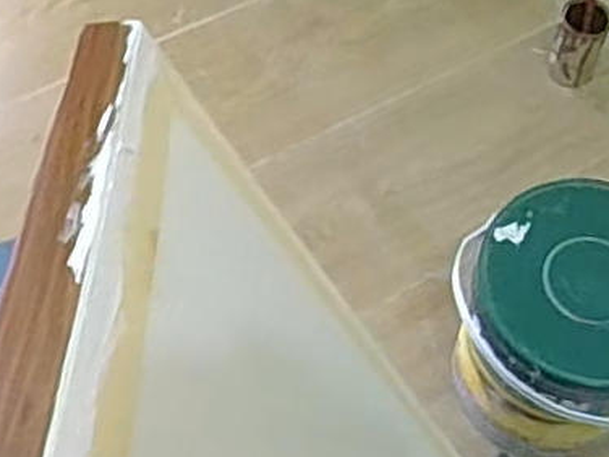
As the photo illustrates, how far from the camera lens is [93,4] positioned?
1140 mm

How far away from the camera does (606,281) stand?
0.710 meters

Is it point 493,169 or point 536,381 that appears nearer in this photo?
point 536,381

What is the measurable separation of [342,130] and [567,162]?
23.9 centimetres

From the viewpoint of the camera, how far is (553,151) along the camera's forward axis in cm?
100.1

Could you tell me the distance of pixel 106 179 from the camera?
0.949ft

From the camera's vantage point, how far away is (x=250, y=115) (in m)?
1.028

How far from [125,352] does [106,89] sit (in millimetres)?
113

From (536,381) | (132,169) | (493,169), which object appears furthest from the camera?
(493,169)

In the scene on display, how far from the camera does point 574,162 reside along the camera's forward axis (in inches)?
39.03

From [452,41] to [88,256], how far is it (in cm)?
87.4

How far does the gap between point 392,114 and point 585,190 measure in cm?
33.4

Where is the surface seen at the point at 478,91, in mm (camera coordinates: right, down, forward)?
(191, -150, 1043)

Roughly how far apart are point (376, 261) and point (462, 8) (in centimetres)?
34.4

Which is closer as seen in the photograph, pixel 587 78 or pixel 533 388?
pixel 533 388

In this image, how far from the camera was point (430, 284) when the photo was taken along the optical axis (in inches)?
36.58

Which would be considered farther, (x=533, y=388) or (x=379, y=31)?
(x=379, y=31)

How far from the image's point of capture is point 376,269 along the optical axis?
940mm

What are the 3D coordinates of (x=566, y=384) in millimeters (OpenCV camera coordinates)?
(190, 114, 688)

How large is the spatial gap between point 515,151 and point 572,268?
1.010 ft

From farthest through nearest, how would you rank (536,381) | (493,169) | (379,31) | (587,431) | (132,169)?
1. (379,31)
2. (493,169)
3. (587,431)
4. (536,381)
5. (132,169)

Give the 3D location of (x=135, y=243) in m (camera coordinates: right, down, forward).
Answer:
(-0.050, 0.005, 0.287)

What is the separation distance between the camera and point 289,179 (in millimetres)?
987
